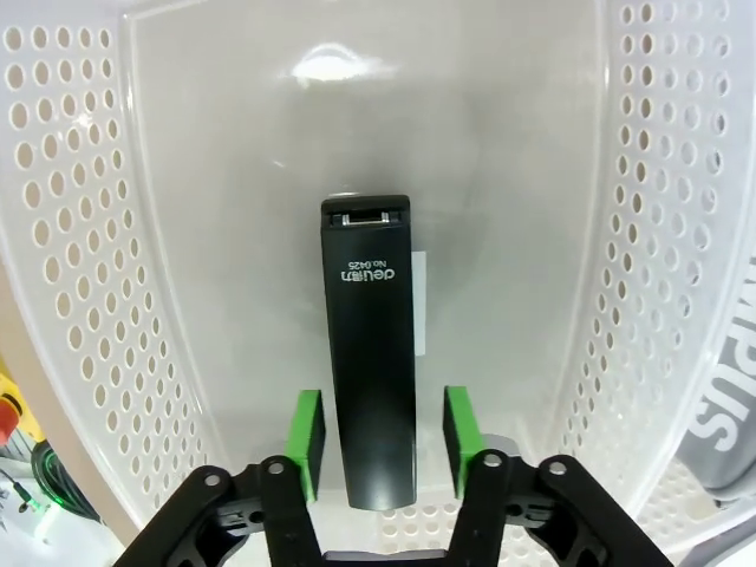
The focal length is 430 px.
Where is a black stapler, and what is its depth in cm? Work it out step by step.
Position in the image: (370, 354)
Opposite edges: (331, 354), (413, 350)
Apparent size = √((413 − 331)² + (354 − 350)²) = 82 px
Actual size ≈ 2.6 cm
Distance from the camera = focal length × actual size / apparent size = 430 × 2.6 / 82 = 13.6 cm
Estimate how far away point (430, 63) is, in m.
0.136
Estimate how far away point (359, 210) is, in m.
0.130
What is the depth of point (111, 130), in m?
0.127
